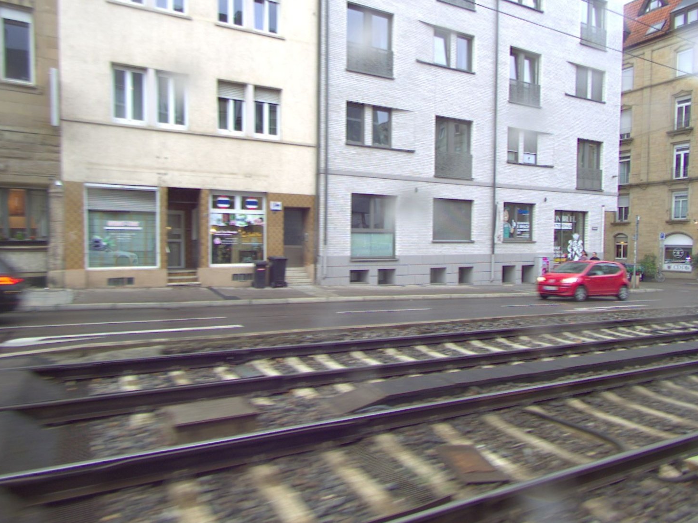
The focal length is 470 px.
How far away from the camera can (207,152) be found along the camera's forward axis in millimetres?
15426

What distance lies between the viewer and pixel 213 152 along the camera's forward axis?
1552 cm

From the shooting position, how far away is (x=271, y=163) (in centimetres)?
1661

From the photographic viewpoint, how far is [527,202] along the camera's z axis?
78.0 feet

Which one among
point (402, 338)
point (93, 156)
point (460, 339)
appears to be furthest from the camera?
point (93, 156)

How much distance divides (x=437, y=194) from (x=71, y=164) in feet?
45.6

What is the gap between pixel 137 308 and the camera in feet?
38.6

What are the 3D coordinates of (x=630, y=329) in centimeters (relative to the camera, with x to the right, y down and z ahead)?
(616, 144, 1078)

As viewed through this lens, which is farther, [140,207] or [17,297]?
[140,207]

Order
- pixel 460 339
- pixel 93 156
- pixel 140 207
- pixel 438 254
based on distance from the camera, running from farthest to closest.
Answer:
pixel 438 254 > pixel 140 207 > pixel 93 156 > pixel 460 339

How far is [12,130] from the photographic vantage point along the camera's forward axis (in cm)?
1257

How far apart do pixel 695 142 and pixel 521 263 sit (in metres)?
22.9

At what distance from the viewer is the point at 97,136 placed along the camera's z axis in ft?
44.9

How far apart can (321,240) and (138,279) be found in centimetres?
657

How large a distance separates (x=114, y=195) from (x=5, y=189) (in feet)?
9.44

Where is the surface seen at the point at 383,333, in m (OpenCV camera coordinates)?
(0.60, 1.25, 8.57)

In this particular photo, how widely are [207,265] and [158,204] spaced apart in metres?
2.46

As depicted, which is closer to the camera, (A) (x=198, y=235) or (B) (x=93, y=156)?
(B) (x=93, y=156)

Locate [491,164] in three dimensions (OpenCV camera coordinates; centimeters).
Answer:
(645, -426, 2192)

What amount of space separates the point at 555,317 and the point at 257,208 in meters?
10.2

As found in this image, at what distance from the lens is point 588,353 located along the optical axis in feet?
24.1

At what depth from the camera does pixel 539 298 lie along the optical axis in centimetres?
1679
